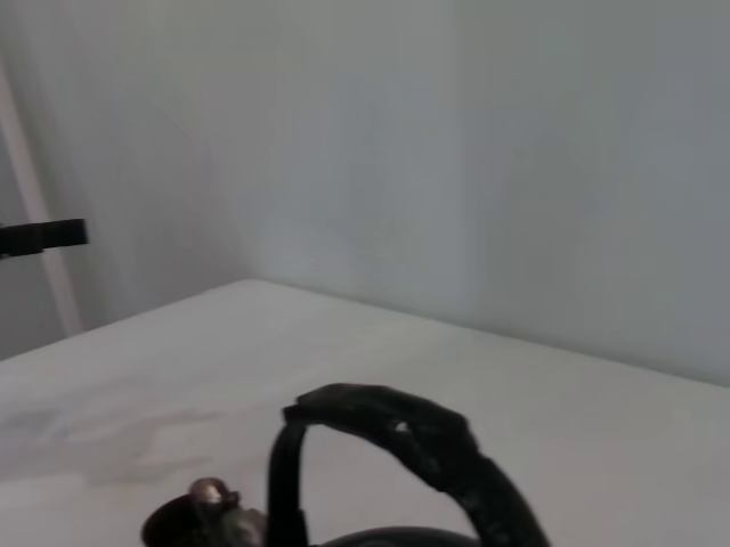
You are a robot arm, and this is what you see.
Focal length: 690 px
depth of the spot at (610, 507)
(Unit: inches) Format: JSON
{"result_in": 15.1}

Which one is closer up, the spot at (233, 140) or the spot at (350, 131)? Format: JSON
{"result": "spot at (350, 131)"}

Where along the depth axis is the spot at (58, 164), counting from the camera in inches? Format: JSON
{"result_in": 50.2}

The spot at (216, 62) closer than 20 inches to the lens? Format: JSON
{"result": false}

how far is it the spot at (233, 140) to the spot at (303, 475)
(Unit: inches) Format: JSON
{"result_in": 20.0}

